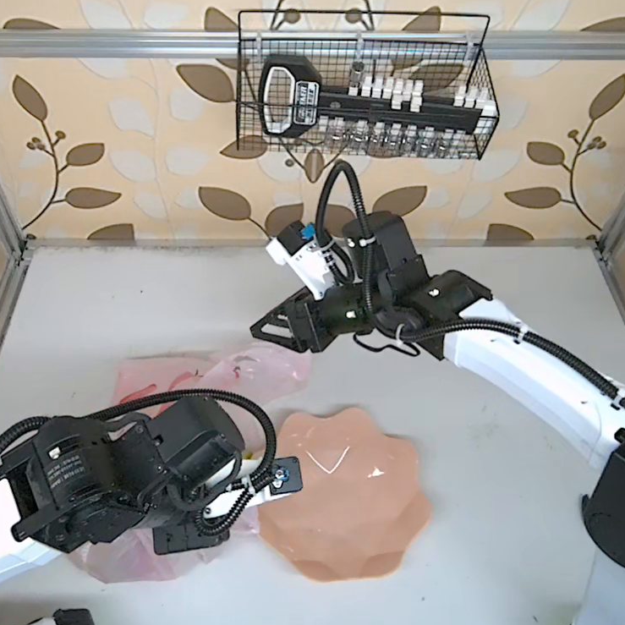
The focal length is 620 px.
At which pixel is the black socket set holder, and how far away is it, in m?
(294, 101), 0.857 m
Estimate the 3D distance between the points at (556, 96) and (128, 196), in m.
0.765
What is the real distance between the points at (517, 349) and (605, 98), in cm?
67.9
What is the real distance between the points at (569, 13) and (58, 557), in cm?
96.6
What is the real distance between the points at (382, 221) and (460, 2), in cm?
46.3
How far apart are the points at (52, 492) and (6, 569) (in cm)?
5.5
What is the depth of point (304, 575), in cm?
78.0
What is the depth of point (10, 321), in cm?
112.5
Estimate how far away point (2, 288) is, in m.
1.228
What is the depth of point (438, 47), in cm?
91.7
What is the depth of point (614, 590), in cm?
57.0
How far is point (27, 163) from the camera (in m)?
1.125
